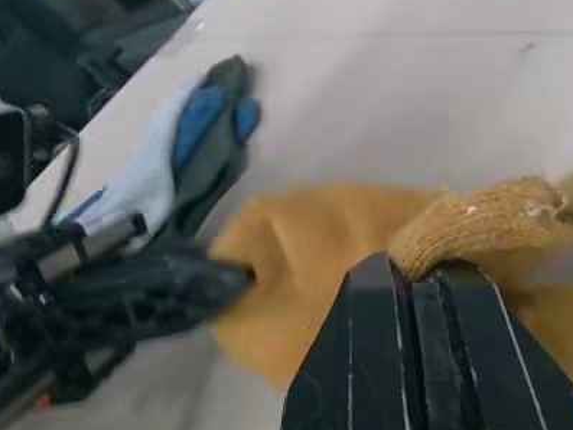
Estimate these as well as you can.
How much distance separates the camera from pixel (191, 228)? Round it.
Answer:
34 centimeters
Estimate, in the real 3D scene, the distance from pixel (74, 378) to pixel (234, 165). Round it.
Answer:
19 centimeters
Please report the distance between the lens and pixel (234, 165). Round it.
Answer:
36 centimeters
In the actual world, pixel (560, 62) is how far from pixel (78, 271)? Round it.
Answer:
22 centimeters
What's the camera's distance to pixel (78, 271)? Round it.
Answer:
21 centimeters
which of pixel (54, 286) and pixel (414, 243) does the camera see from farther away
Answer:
Pixel (54, 286)
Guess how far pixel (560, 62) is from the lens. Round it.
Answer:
24 centimeters
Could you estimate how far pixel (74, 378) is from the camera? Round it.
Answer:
20 centimeters
